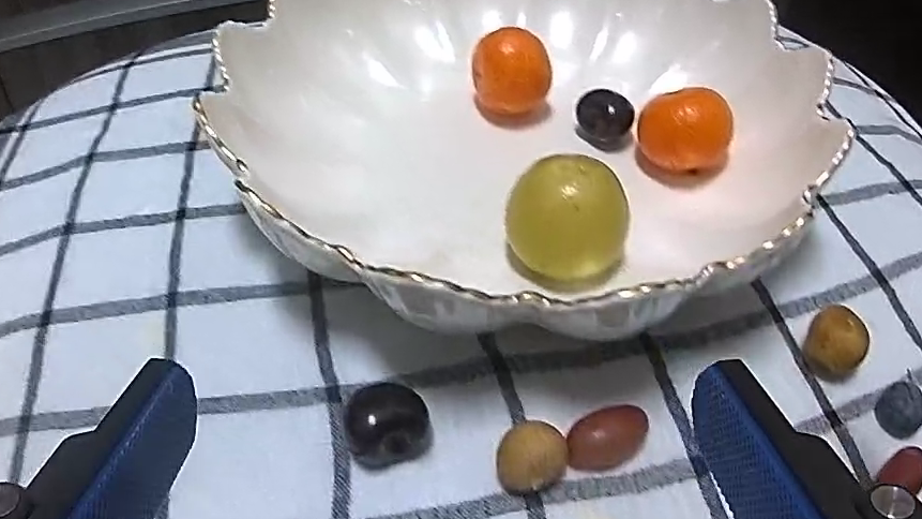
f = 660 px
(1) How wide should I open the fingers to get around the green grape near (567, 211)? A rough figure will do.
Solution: 46 mm
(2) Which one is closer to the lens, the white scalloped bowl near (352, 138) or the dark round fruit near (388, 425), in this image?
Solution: The dark round fruit
